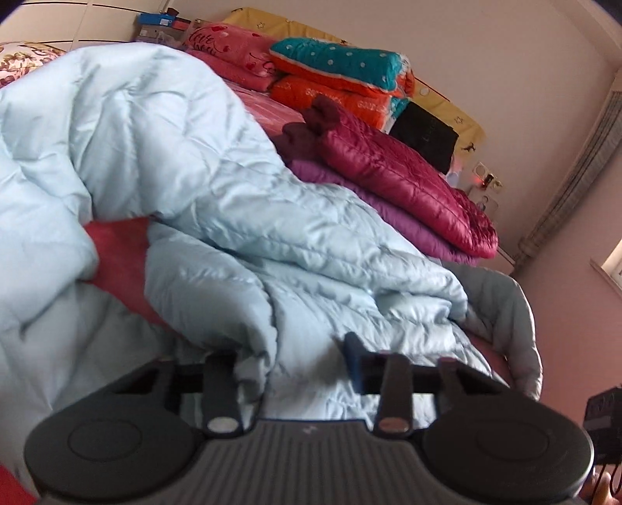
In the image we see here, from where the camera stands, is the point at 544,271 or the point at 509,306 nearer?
the point at 509,306

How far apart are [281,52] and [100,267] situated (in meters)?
1.344

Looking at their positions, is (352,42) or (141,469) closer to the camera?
(141,469)

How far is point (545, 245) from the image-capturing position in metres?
1.379

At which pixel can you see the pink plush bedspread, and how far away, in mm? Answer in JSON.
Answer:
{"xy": [117, 249], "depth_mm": 171}

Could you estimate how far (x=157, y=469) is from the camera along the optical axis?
4.3cm

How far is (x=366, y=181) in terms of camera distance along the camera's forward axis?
437 mm

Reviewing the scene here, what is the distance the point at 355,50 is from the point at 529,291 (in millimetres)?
1635

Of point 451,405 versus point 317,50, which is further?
point 317,50

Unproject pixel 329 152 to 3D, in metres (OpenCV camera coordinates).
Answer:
(0.031, -0.175, 0.399)

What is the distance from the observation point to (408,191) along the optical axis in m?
0.443

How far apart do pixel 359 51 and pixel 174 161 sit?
119.3 centimetres

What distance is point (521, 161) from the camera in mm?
1418

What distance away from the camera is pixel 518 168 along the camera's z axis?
1.448 metres

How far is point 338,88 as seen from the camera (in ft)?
3.515

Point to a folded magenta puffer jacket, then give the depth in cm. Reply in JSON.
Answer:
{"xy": [404, 175], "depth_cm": 43.9}

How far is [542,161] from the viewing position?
53.51 inches

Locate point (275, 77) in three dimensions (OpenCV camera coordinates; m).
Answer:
(-0.161, -0.933, 1.164)

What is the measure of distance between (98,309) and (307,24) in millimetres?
1998
